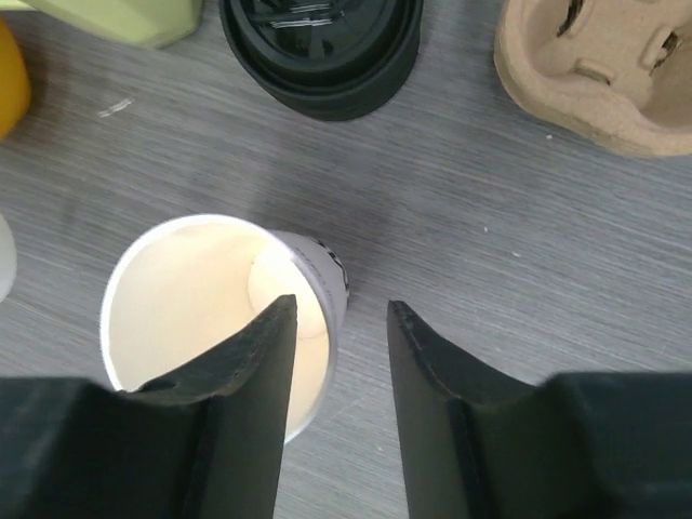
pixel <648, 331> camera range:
224 millimetres
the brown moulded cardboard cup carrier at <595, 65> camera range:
195 millimetres
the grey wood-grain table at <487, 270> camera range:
235 millimetres
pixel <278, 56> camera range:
173 millimetres
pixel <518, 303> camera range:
234 millimetres
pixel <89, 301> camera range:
280 millimetres
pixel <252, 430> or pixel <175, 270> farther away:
Pixel <175, 270>
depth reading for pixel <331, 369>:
141 millimetres
